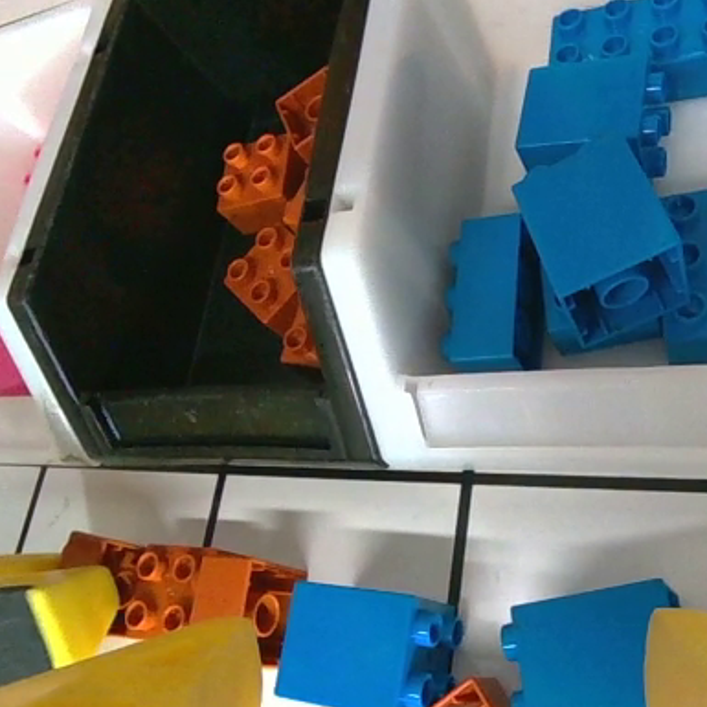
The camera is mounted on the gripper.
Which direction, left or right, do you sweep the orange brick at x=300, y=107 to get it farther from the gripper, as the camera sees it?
left
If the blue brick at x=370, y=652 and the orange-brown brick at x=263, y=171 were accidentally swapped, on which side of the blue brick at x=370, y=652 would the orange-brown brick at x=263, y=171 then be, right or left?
right
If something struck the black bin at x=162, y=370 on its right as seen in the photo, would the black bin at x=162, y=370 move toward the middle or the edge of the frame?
the edge
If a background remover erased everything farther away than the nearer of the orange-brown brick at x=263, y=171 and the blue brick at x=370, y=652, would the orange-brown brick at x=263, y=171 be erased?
yes
